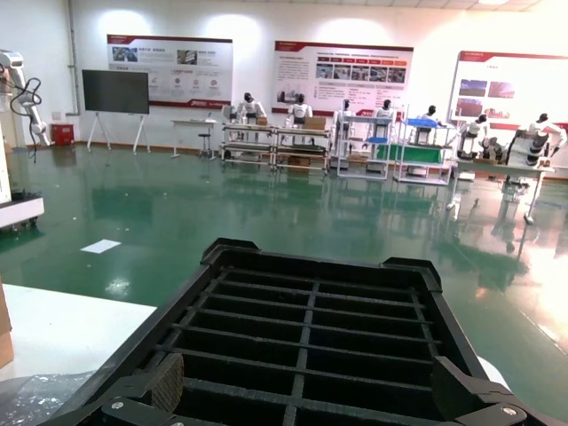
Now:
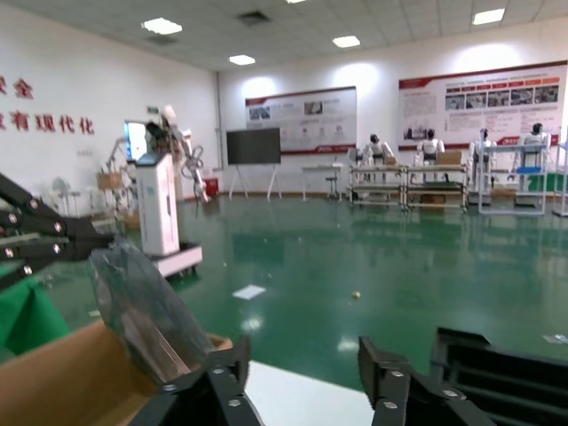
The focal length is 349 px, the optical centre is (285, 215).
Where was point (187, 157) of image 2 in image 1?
[18, 89]
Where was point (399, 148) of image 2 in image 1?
[273, 110]
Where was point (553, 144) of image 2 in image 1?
[397, 119]
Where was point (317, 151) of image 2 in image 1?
[190, 104]
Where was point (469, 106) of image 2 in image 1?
[336, 76]
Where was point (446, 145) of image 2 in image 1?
[314, 111]
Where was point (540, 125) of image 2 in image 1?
[389, 101]
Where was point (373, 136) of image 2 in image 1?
[247, 94]
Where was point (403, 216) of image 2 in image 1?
[272, 176]
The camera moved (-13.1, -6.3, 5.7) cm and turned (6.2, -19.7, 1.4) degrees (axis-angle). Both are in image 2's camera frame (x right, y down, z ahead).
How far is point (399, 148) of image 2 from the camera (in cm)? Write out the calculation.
Same point in image 1: (273, 110)
Lens distortion: small
Corrected for the turn = (273, 110) rotated by (-6.2, 19.7, -1.4) degrees = (393, 145)
Shift in x = 393 − 399 = -6 px, too small to triangulate
Depth by eye ≈ 678.2 cm
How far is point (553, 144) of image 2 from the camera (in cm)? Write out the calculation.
Same point in image 1: (397, 119)
Lens distortion: small
Corrected for the turn = (397, 119) rotated by (-6.2, 19.7, -1.4) degrees = (544, 140)
Shift in x = 544 − 553 = -9 px, too small to triangulate
Depth by eye ≈ 565.2 cm
